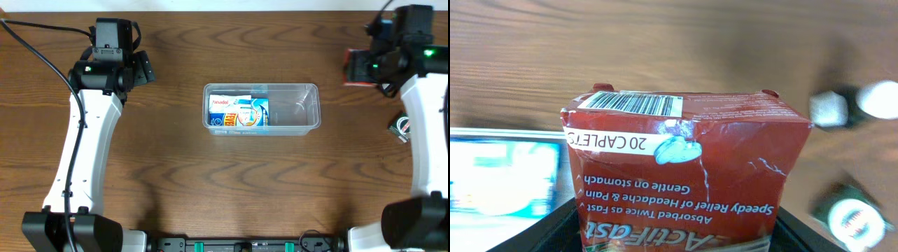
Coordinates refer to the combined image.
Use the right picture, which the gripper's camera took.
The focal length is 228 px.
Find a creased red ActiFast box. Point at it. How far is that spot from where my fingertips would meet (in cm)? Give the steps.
Where the fingertips would meet: at (671, 208), depth ≈ 9.5 cm
Creased red ActiFast box: at (681, 174), depth ≈ 6.3 cm
Forward = object depth - fingertip depth = 6.3 - 9.5 = -3.2 cm
Right of the fingertips ≈ 0.3 cm
Down from the fingertips ≈ -2.1 cm
Distance = sqrt(forward^2 + right^2 + down^2) = sqrt((-3.2)^2 + 0.3^2 + (-2.1)^2) = 3.8 cm
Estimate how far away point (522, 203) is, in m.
0.30
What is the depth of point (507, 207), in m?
0.30
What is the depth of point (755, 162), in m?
0.06
